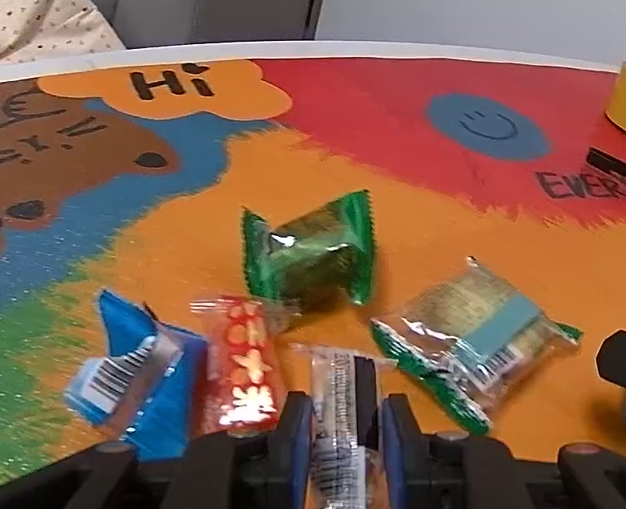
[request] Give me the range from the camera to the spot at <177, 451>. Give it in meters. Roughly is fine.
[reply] Close to 0.18 meters.
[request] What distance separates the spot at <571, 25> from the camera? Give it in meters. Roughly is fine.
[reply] It's 0.99 meters away.
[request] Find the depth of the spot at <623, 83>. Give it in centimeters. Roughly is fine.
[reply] Maybe 46 centimeters.
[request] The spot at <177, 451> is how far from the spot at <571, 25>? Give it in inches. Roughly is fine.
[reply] Estimated: 43 inches.
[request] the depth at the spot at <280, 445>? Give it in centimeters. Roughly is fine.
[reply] Approximately 11 centimeters.
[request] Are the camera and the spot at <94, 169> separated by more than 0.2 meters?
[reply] Yes.
